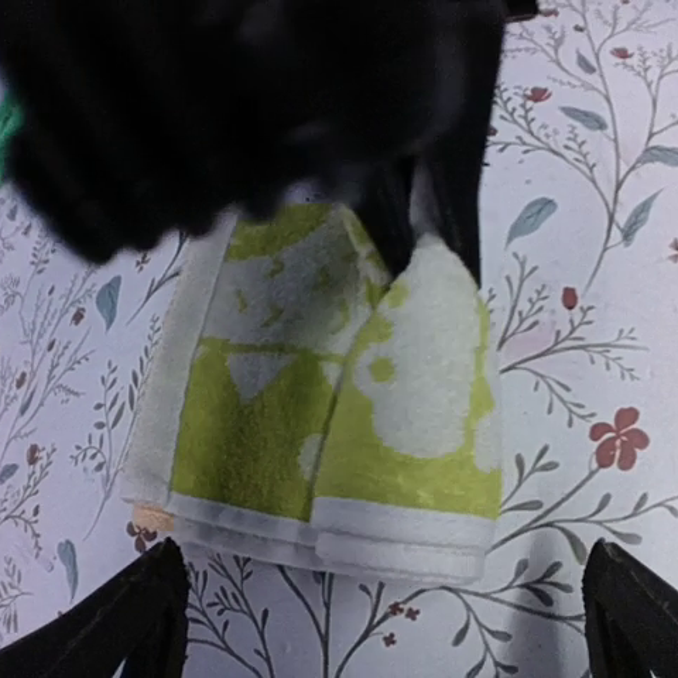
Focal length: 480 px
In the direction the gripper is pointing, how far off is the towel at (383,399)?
about 2.6 cm

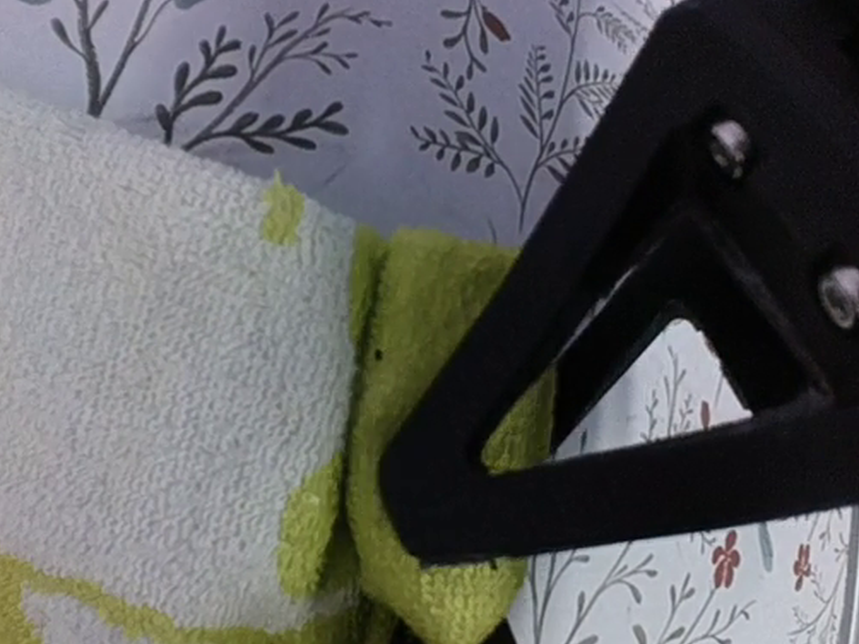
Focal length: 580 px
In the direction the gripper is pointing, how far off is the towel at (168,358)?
about 0.6 cm

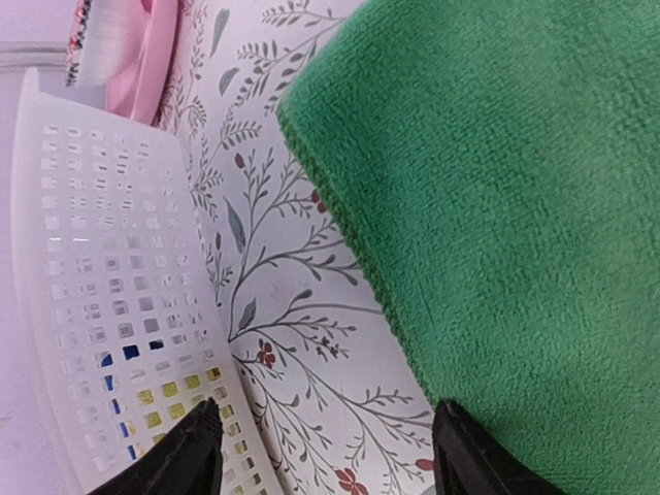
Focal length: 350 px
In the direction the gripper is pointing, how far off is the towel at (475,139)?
about 1.6 cm

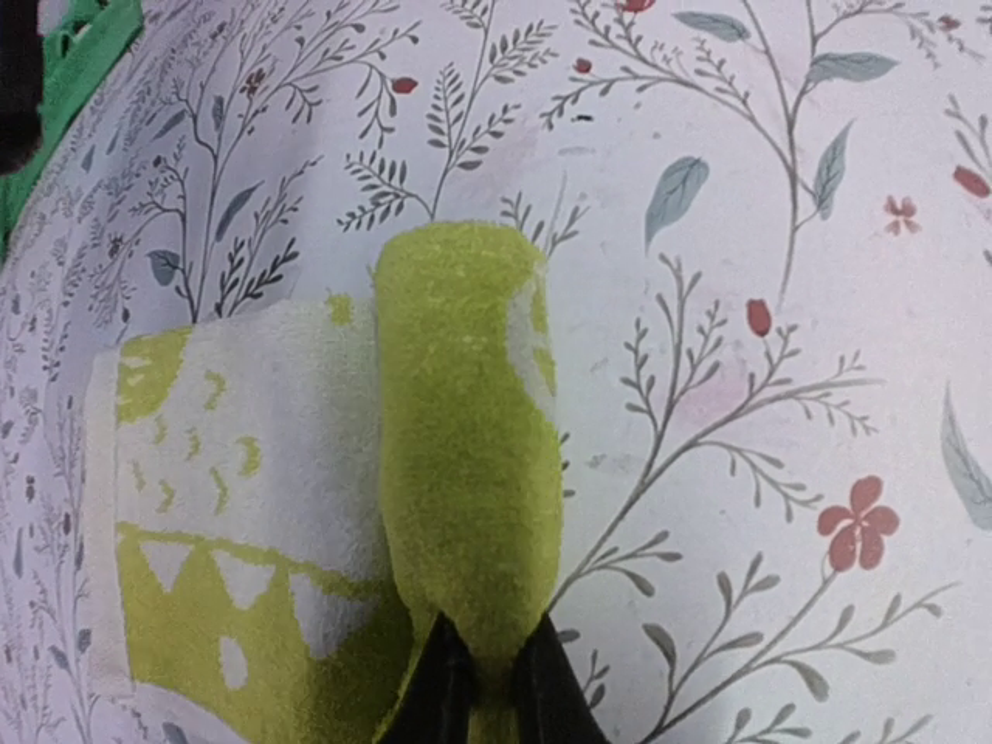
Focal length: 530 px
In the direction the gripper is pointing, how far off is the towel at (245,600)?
about 1.6 cm

